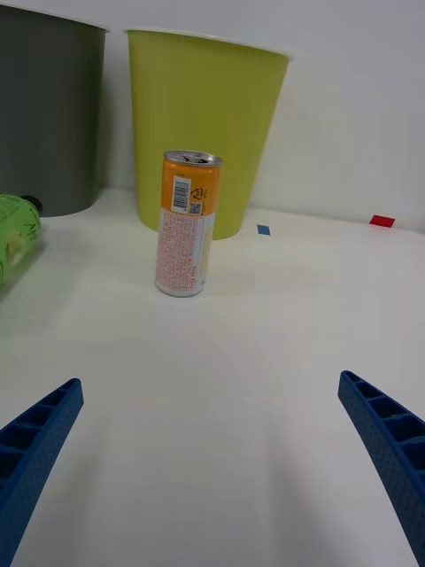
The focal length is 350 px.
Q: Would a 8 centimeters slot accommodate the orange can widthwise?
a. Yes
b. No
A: a
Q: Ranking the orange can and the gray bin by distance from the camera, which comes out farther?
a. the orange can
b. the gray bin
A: b
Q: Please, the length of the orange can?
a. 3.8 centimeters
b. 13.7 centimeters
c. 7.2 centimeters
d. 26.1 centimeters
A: b
